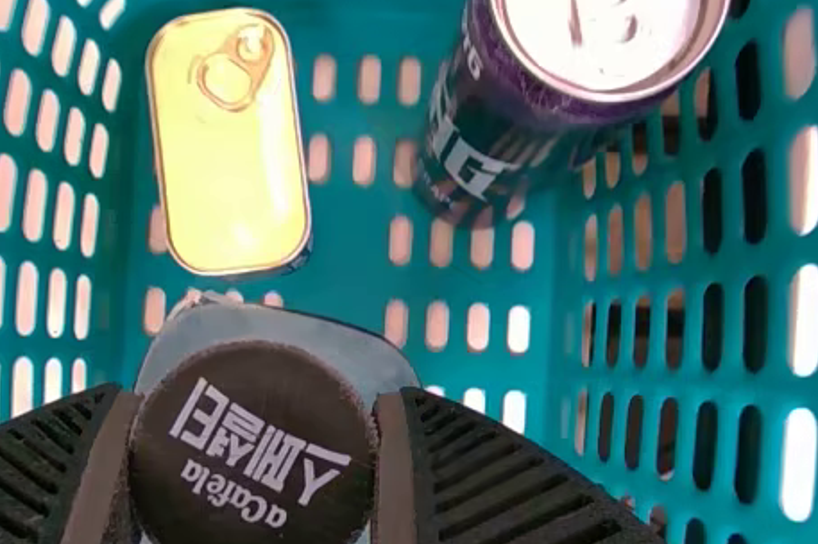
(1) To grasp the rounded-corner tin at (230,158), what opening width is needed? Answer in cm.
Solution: Roughly 5.6 centimetres
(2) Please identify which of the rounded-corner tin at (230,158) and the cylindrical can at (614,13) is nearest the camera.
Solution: The cylindrical can
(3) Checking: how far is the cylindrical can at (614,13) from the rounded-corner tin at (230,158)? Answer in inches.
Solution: Roughly 5.8 inches
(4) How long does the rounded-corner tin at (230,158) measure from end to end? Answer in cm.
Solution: Roughly 10.2 centimetres
